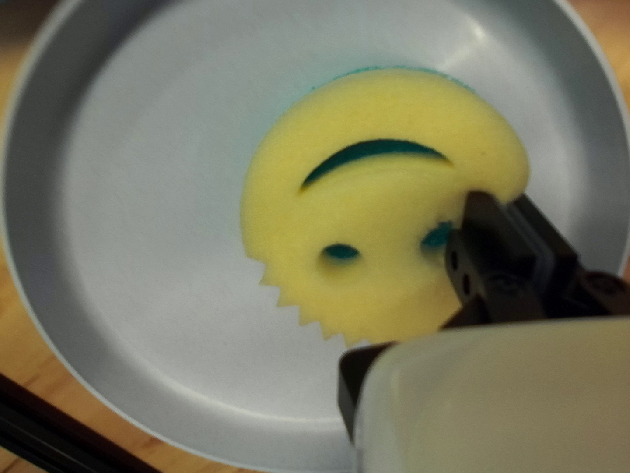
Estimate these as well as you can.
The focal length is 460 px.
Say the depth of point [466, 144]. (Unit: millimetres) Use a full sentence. The camera's distance to point [466, 144] comes out to 139 millimetres.
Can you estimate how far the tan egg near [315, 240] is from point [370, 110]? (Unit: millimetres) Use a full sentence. This photo doesn't show any tan egg.
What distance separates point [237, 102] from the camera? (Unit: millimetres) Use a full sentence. Point [237, 102] appears at a camera distance of 177 millimetres.
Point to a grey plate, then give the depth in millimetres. [153, 197], 195 millimetres
